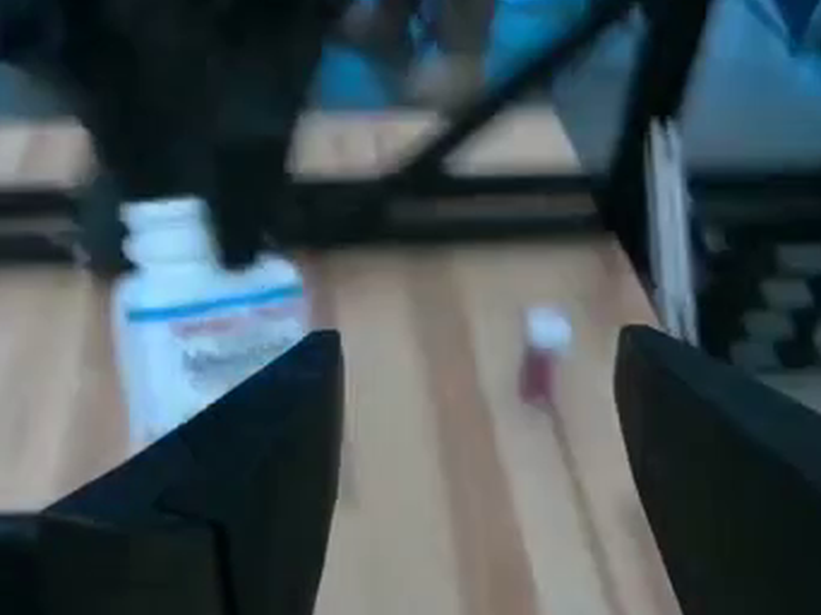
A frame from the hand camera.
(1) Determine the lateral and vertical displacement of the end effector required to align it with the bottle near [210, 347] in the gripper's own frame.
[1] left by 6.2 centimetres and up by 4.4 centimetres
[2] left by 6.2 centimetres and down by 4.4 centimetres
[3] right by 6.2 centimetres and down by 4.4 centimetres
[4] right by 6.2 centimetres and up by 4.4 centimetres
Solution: [2]
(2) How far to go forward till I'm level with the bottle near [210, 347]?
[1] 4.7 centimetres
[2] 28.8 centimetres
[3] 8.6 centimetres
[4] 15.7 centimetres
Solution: [3]
